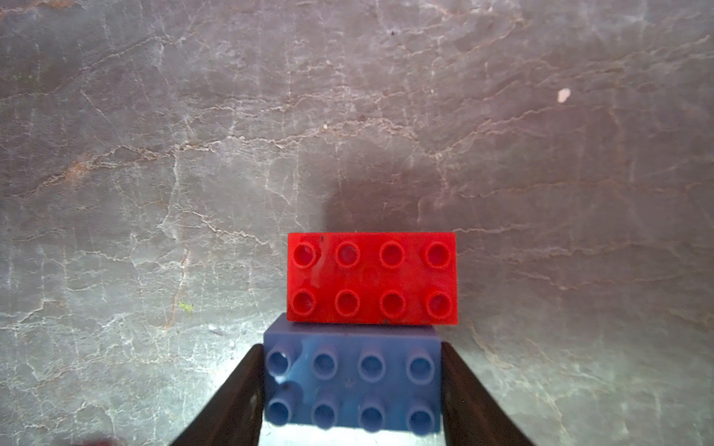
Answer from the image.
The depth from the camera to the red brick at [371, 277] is 9.2cm.
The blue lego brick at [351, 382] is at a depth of 8.5cm.
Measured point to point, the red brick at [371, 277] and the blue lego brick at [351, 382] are 3.3cm apart.
